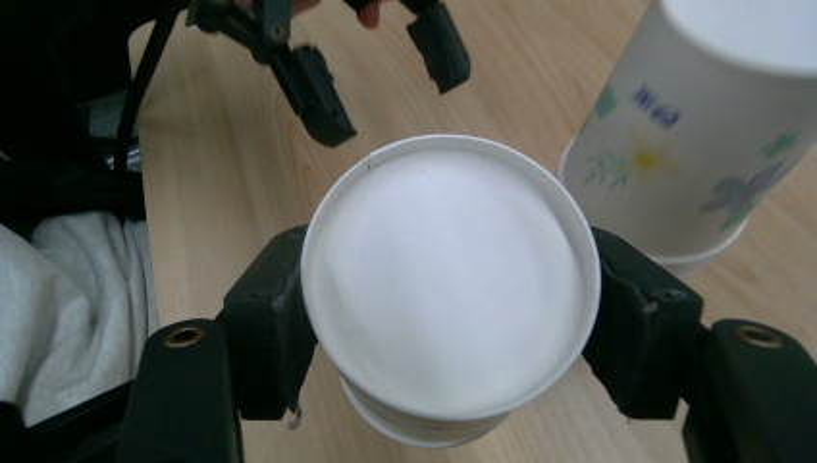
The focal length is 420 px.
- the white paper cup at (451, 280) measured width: 2 inches
